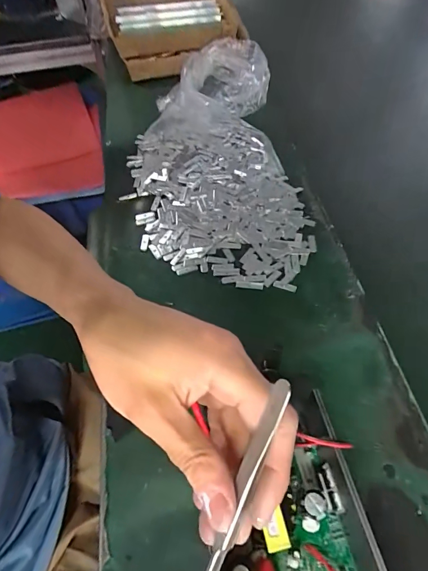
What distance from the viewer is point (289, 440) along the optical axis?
15.7 cm

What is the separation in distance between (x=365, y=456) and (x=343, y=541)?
0.067 m

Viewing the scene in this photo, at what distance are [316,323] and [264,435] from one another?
0.218m

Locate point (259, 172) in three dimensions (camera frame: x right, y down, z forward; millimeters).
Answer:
(63, -157, 482)

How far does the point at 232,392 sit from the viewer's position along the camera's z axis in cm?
16.3

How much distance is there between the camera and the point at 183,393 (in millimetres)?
172

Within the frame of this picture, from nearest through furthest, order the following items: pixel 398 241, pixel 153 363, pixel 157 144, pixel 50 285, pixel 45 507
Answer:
pixel 153 363
pixel 50 285
pixel 45 507
pixel 157 144
pixel 398 241

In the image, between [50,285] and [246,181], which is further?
[246,181]

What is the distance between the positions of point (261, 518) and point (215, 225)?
1.103 feet

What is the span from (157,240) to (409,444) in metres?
0.333

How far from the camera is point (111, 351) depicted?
0.576 feet

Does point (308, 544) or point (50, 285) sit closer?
point (50, 285)

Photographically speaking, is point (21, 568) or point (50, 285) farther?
point (21, 568)

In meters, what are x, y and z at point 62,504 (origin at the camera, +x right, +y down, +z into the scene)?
(-0.165, 0.239, 0.379)

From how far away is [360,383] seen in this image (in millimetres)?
320

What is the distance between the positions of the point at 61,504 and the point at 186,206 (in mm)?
374

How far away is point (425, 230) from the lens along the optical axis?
1547mm

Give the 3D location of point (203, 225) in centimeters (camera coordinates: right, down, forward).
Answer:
(-1.3, -7.6, 43.8)

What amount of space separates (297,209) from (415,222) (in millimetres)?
1314

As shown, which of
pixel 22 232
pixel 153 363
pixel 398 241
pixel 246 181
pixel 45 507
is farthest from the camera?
pixel 398 241

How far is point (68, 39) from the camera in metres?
0.733

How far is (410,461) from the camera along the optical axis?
0.938ft

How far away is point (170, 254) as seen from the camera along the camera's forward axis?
42.0 cm
